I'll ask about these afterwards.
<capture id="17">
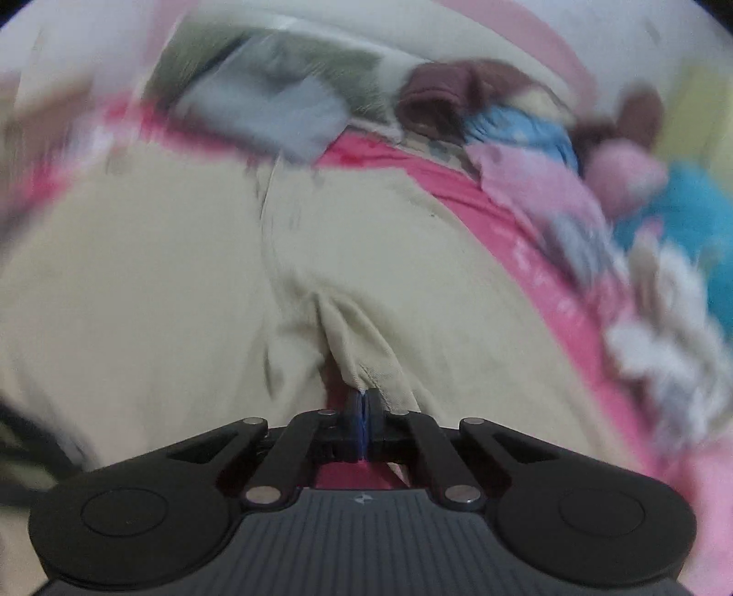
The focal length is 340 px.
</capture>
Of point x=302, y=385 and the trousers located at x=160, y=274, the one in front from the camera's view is point x=302, y=385.
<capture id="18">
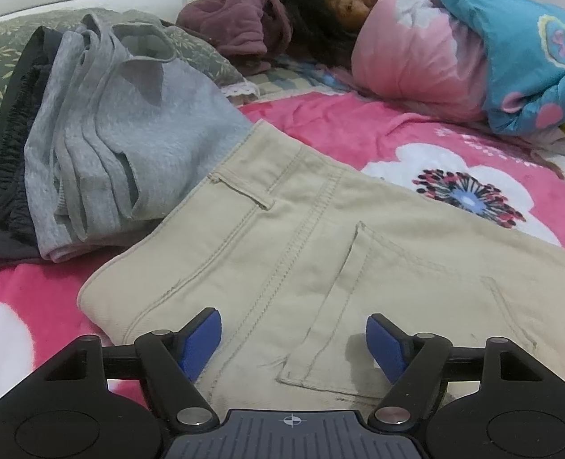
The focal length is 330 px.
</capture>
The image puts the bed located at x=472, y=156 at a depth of 41 cm.
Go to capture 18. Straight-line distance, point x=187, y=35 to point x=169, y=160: 31 cm.
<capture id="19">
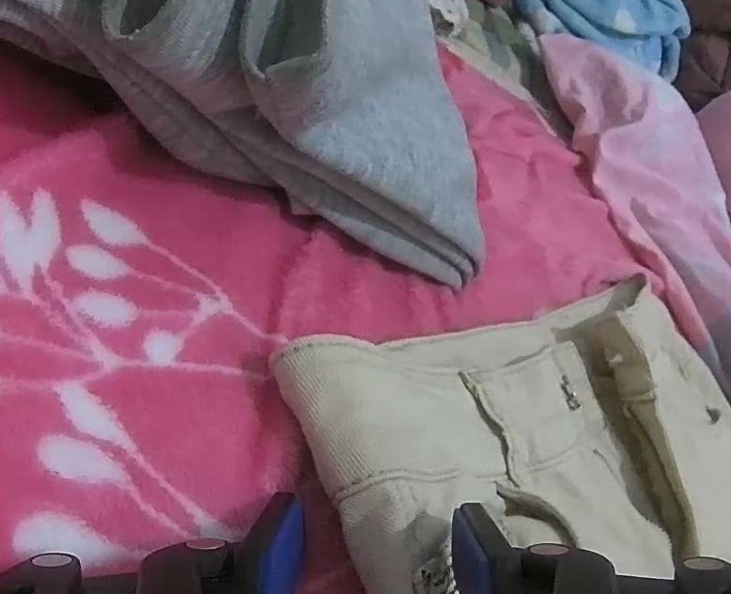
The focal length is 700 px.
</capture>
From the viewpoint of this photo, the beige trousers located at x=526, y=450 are 23 cm away.
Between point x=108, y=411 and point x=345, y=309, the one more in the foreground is point x=108, y=411.
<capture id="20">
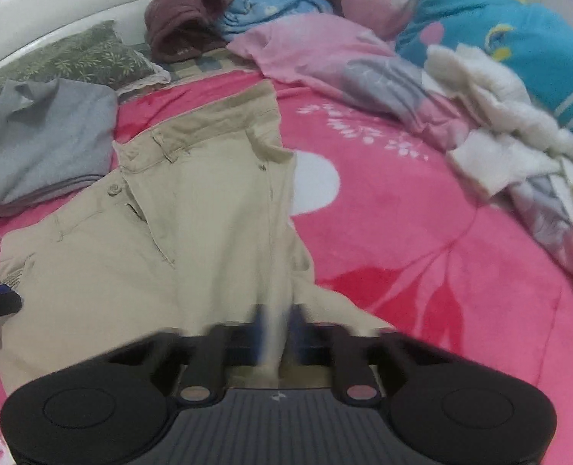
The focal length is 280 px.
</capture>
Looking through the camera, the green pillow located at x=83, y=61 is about 34 cm away.
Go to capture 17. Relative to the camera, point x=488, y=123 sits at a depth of 70 cm.
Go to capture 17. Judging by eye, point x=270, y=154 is 41 cm from the camera.
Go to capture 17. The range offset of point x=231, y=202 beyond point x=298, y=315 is 9 cm.
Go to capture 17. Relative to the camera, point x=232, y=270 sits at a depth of 23 cm.
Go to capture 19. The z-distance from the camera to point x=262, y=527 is 12 cm.
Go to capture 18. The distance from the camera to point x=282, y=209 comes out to 23 cm.
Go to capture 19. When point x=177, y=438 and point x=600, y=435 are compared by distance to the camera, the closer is point x=177, y=438.
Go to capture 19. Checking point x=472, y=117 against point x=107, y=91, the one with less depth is point x=107, y=91.
